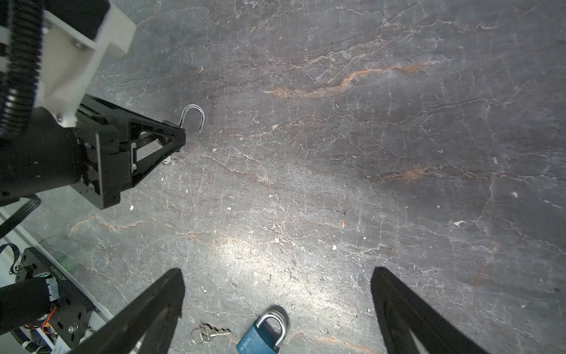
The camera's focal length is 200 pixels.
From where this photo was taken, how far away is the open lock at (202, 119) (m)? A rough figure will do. 0.28 meters
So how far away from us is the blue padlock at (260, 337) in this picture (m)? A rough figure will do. 0.21 meters
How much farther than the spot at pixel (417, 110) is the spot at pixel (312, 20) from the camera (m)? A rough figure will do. 0.04 meters
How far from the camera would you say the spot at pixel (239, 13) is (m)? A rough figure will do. 0.27 meters
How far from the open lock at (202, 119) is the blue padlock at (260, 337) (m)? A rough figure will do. 0.26 meters
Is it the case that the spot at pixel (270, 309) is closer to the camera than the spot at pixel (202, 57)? yes
